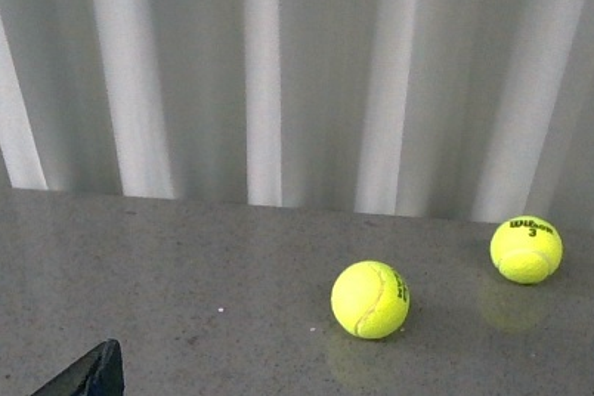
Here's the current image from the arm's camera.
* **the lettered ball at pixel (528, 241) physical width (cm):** 6.7
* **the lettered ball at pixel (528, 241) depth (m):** 0.571
